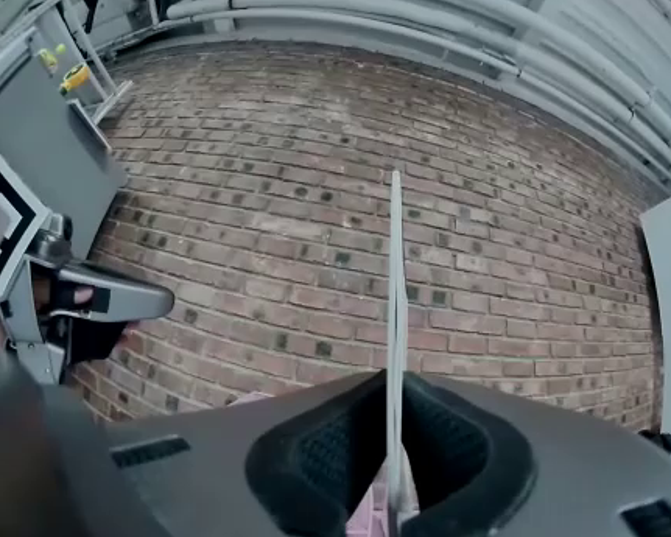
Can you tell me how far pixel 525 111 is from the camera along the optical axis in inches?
32.72

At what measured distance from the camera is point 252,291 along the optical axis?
622 mm

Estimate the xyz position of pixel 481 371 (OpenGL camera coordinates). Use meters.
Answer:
(0.379, -0.288, -0.526)

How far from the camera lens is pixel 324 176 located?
0.71 meters

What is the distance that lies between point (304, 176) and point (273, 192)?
0.348 feet

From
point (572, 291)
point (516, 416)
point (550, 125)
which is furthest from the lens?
point (550, 125)

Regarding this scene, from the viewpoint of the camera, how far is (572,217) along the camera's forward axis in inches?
25.20

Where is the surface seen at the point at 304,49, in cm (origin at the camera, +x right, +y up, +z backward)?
(-23.2, 112.4, -97.2)

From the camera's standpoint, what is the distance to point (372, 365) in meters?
0.56

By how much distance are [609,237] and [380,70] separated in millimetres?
1363

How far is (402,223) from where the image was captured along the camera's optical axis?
0.66m

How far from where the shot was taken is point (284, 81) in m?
0.87

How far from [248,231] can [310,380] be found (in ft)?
1.41

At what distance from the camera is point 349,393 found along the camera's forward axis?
0.293 ft

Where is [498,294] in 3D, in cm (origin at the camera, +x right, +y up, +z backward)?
(47.4, -8.6, -58.1)

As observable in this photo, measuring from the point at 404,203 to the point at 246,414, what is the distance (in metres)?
0.69

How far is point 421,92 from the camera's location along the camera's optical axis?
0.84 metres

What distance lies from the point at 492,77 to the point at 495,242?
1.11 metres

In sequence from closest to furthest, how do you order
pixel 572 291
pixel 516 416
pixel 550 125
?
pixel 516 416 → pixel 572 291 → pixel 550 125

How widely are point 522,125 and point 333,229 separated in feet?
3.55

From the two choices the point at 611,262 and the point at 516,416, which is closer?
the point at 516,416
